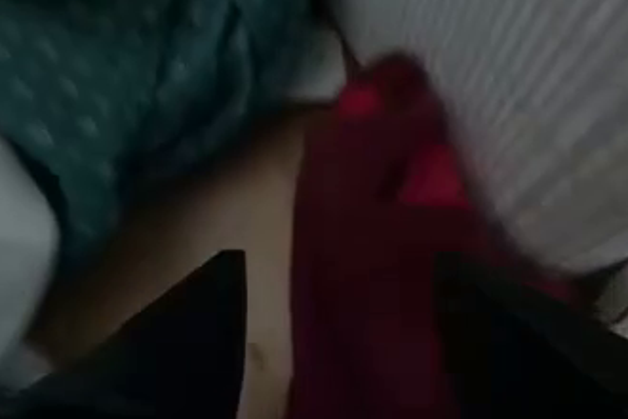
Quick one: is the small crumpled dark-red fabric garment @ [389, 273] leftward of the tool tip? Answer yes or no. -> no
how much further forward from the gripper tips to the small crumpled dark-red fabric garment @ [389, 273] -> 0.031 meters
